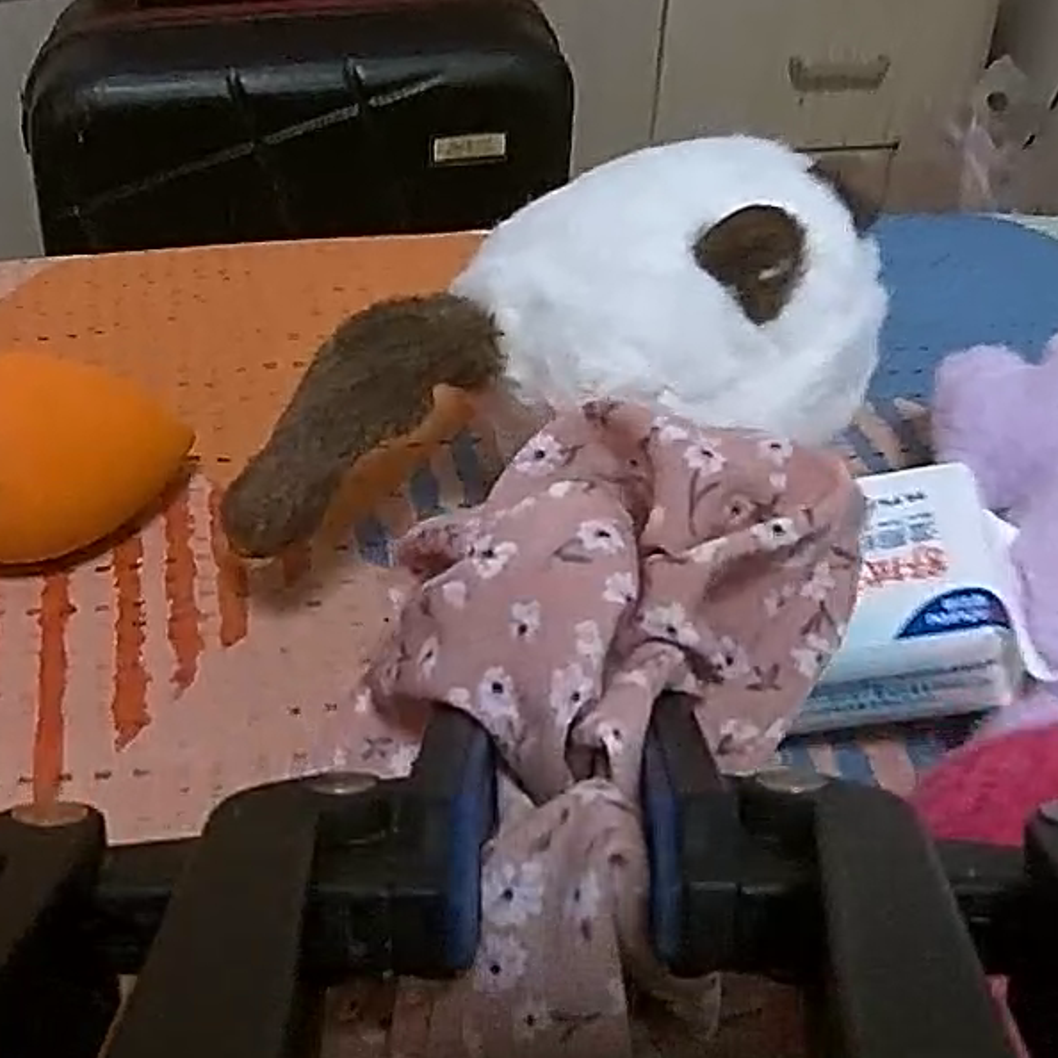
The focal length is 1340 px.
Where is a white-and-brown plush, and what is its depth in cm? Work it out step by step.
Location: (709, 280)
Opposite edges: (299, 384), (878, 264)
Span in the image = √((878 - 299)² + (384 - 264)²) = 591 px
Actual span ≈ 10.5 cm
Depth = focal length · actual span / span in the image = 1340 · 10.5 / 591 = 23.8 cm
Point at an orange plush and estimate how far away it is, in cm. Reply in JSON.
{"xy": [36, 458], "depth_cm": 22.8}
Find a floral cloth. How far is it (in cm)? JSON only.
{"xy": [640, 554], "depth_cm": 15.7}
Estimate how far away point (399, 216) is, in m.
0.845
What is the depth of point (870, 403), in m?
0.311
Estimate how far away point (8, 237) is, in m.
1.011
